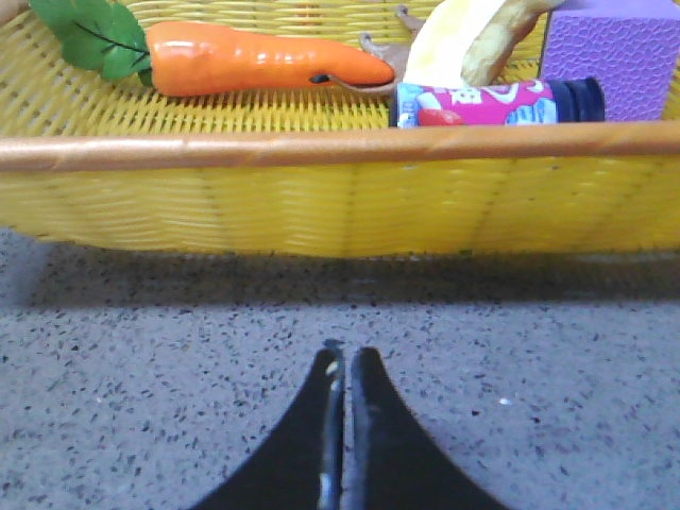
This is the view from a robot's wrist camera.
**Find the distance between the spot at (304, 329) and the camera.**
18.0 cm.

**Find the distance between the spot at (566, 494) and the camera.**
13.7 cm.

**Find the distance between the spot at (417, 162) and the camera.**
14.0 cm.

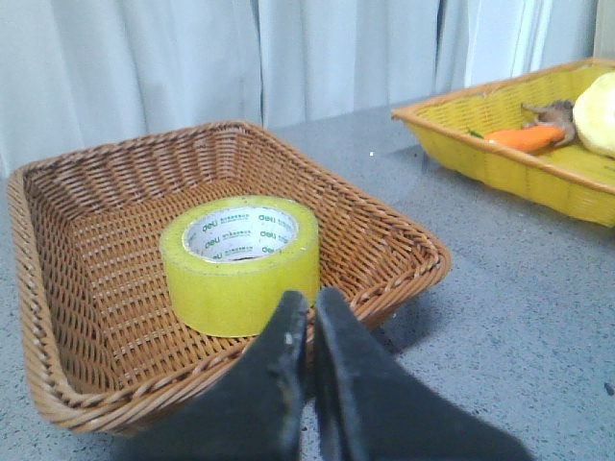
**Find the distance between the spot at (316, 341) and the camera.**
9.9 cm.

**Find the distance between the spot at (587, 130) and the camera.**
56.8 cm.

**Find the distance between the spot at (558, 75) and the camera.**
68.3 cm.

